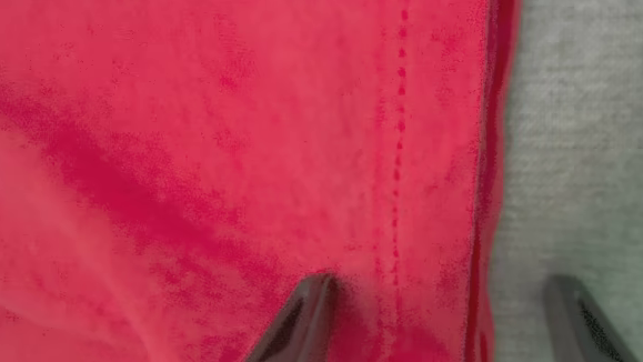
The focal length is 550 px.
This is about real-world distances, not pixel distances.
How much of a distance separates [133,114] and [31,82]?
0.097ft

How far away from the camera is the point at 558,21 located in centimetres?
8.8

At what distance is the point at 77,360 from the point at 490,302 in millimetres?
108

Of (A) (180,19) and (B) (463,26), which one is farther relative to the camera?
(A) (180,19)

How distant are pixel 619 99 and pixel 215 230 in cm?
8.3

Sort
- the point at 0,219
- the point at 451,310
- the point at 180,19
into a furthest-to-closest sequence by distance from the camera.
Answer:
1. the point at 0,219
2. the point at 180,19
3. the point at 451,310

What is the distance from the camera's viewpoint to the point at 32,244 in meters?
0.14

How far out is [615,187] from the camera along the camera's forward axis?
8.5 cm

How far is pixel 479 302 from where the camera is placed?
0.310 ft

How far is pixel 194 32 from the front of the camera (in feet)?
0.39

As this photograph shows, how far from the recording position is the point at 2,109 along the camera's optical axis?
0.14 metres

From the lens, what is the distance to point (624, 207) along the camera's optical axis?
84mm

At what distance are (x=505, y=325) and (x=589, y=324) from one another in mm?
18

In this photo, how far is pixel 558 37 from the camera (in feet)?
0.29

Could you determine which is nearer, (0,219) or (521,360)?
(521,360)

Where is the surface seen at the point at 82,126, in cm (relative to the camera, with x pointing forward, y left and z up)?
(13.5, 5.2, 1.1)

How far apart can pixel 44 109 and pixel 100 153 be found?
0.70 inches

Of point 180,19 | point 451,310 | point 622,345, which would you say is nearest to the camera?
point 622,345

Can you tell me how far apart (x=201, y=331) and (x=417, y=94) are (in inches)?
2.60

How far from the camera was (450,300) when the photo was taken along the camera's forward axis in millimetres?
96

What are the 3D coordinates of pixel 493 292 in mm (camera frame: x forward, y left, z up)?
(97, -32, -20)

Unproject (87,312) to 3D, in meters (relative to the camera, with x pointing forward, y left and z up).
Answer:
(0.138, 0.055, -0.032)

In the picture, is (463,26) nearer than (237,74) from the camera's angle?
Yes
